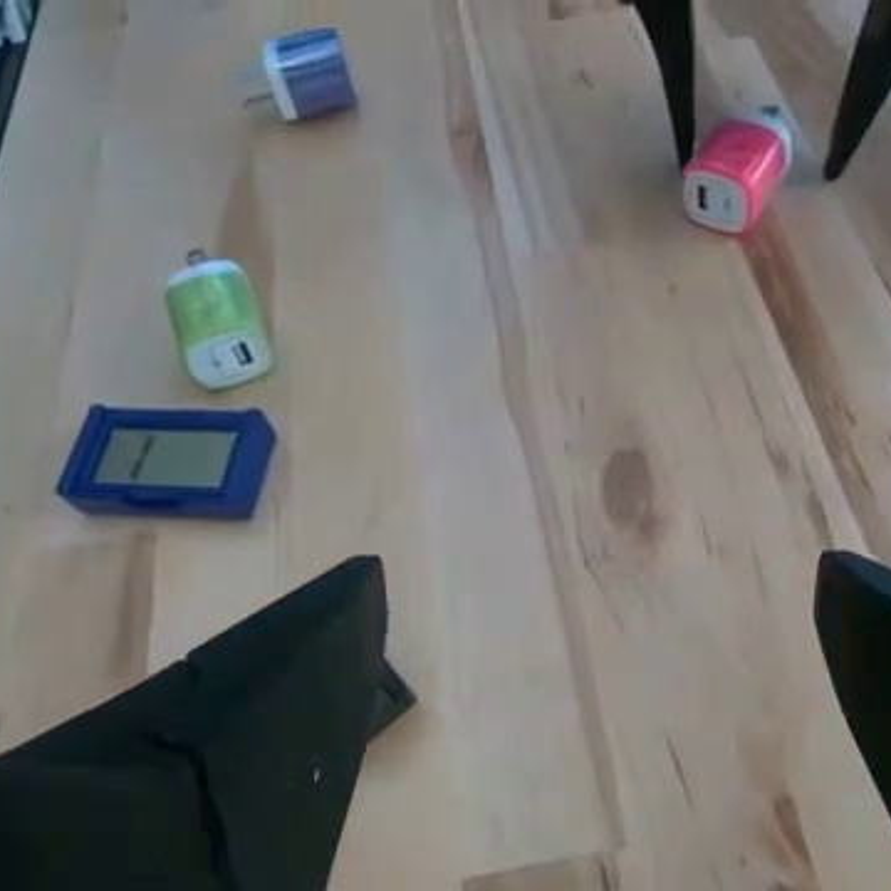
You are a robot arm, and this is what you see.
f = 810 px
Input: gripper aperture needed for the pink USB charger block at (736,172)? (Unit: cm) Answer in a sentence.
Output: In reality, the pink USB charger block at (736,172) is 3.1 cm wide.
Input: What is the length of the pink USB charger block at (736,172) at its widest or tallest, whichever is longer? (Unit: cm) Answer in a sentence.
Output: Measured end to end, the pink USB charger block at (736,172) is approximately 4.9 cm.
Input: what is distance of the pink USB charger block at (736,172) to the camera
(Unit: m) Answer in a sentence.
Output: From the lens, the pink USB charger block at (736,172) is about 0.289 m away.
